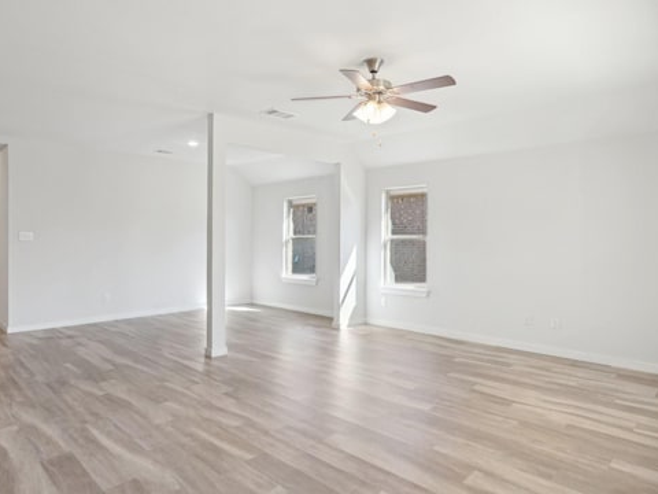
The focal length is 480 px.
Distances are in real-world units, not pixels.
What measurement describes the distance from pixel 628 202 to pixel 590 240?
0.51m

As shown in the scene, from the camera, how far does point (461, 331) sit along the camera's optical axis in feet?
19.9

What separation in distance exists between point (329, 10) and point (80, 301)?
5847 millimetres

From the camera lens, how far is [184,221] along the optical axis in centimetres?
803

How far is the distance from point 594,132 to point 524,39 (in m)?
2.18

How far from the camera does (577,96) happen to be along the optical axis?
173 inches

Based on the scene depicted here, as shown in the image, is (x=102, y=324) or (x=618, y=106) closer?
(x=618, y=106)

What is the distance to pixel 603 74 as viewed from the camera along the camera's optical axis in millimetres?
3835

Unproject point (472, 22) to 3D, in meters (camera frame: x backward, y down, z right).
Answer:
(-2.94, -1.37, 0.87)

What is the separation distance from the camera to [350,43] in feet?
10.5

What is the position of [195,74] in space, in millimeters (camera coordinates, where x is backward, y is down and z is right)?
(-3825, -1390, -1082)

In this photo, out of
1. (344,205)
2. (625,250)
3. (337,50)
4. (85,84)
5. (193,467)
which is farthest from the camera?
(344,205)

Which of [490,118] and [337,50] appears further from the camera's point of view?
[490,118]

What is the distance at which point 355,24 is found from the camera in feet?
9.60

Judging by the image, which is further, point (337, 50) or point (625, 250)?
point (625, 250)

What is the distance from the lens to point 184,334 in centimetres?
622

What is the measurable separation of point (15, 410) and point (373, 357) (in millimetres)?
3252

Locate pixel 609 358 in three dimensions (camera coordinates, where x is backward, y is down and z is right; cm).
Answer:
(-490, 113, 283)

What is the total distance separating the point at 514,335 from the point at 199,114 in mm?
4329

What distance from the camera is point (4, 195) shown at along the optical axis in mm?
6243

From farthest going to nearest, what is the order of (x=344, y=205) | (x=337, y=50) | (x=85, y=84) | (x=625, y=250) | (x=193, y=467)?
(x=344, y=205), (x=625, y=250), (x=85, y=84), (x=337, y=50), (x=193, y=467)

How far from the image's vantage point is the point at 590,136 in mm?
4932

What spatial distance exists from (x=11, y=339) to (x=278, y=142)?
4.10m
